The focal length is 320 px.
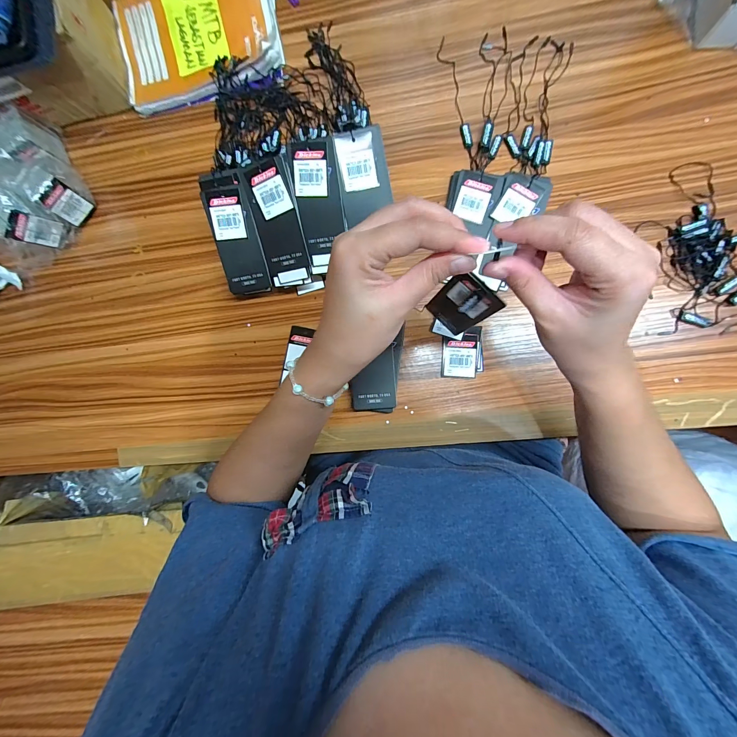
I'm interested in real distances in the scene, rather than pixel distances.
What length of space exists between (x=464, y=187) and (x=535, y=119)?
4.73 inches

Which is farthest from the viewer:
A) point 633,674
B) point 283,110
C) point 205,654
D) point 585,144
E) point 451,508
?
point 283,110

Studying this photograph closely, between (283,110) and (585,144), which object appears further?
(283,110)

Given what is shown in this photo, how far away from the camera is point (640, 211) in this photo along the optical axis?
0.358 m

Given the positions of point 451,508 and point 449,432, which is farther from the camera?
point 449,432

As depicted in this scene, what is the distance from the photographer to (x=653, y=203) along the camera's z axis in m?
0.355

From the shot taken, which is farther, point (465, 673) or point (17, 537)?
point (17, 537)

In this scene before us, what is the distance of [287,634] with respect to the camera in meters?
0.161

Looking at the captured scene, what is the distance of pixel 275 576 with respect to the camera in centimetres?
19.9

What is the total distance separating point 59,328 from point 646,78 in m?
0.780

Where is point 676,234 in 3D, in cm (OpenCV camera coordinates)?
(33.3, -14.5, 34.6)

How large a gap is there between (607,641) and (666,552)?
12.8 cm

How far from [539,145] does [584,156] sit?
53 millimetres

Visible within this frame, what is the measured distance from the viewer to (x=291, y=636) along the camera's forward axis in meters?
0.160

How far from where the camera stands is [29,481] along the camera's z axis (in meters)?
0.472

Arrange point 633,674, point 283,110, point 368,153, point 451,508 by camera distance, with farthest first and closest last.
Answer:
1. point 283,110
2. point 368,153
3. point 451,508
4. point 633,674

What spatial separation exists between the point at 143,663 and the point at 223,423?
0.257 meters

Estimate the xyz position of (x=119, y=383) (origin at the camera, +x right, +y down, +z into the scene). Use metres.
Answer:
(-0.321, 0.019, 0.412)

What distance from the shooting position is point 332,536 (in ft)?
0.680

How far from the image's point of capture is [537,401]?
364 millimetres

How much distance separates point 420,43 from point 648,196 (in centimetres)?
32.6

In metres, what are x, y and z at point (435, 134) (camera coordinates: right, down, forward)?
(0.081, -0.284, 0.387)

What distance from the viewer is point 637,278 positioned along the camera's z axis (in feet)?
0.516
